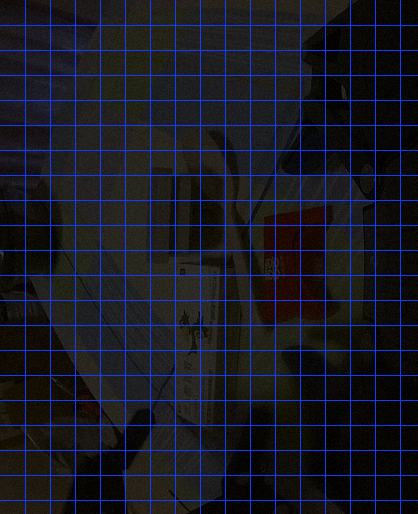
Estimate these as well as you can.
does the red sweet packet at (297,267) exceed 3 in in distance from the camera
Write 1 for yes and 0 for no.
1
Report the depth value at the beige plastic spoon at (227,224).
8 in.
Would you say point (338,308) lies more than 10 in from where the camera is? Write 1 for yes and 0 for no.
0
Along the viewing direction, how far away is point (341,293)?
6 in.
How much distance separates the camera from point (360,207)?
6 in.
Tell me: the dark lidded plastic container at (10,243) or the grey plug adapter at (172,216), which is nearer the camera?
The grey plug adapter.
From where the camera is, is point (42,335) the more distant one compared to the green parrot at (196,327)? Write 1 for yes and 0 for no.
1
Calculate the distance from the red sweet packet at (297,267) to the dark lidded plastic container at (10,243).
15 in.
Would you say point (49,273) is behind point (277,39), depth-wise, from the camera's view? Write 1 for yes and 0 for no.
1
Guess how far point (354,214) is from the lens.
6 in.
